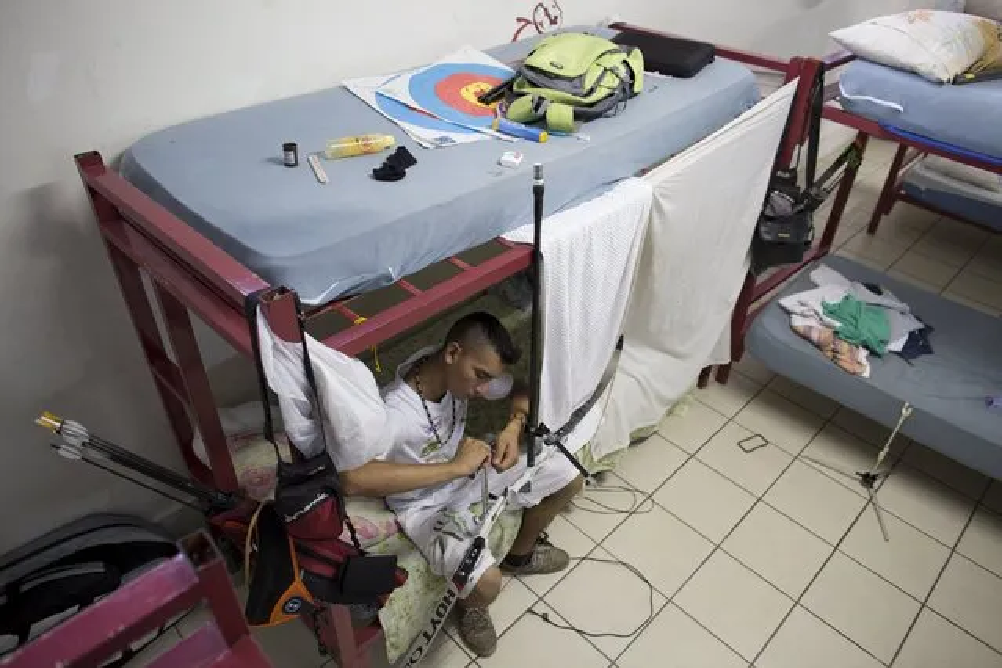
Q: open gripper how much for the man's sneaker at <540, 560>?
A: 0.11 metres
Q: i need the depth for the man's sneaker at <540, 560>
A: 2.90 metres
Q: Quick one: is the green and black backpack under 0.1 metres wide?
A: No
